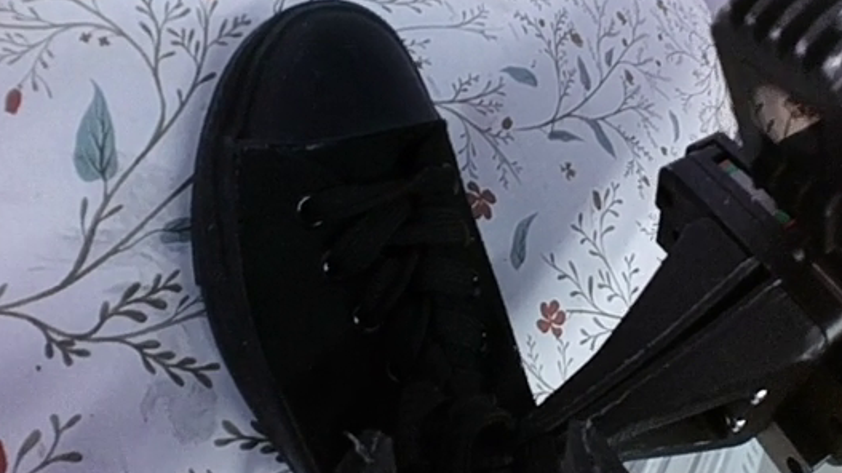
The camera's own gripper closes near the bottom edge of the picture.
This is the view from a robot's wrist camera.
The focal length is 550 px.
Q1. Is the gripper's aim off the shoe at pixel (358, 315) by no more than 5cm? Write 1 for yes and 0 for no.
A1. 1

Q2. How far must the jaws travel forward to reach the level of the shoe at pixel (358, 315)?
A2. 4.6cm.

